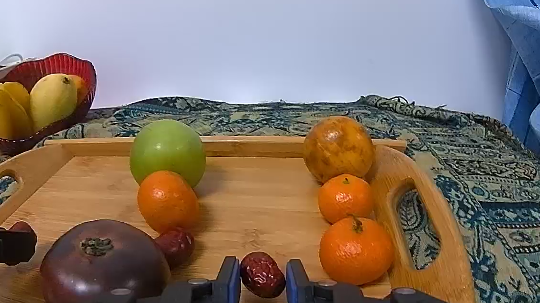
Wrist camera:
1. If the dark purple fruit @ [105, 262] and the mandarin @ [356, 251] got mixed up and traded places, where would the mandarin @ [356, 251] sit relative to the dark purple fruit @ [105, 262] afterward, left or right?
left
2. Suppose the mandarin @ [356, 251] gets packed so it sits right over the orange @ [167, 200]. In the photo, does the mandarin @ [356, 251] move right or left?
left
3. Which wording, closer to or farther from, turns 'the dark purple fruit @ [105, 262] is ___ the lens than the orange @ [167, 200]' into a correct statement?
closer to
4. Turn the image upside down: which of the orange @ [167, 200] or the dark purple fruit @ [105, 262] would now appear higher?
the dark purple fruit
5. Would the lens need a shorter focus distance for the dark purple fruit @ [105, 262] than for the orange @ [167, 200]?
yes
